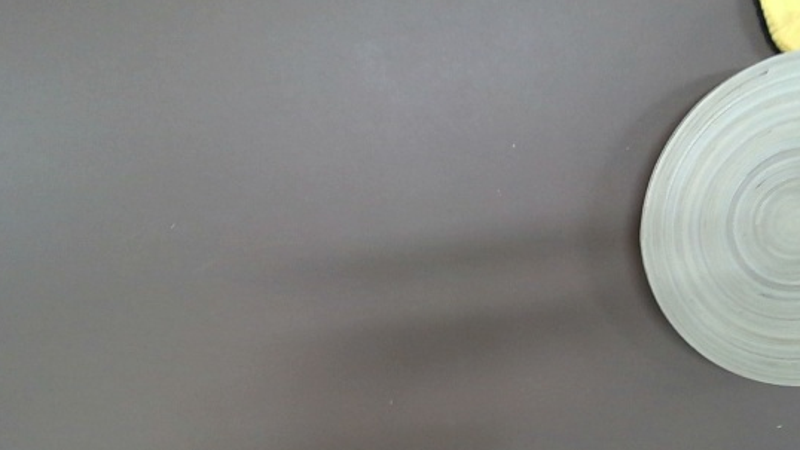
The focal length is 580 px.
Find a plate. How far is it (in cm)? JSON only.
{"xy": [757, 276], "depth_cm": 53.0}
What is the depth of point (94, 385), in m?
0.602
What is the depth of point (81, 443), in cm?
61.6
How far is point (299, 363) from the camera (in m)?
0.582
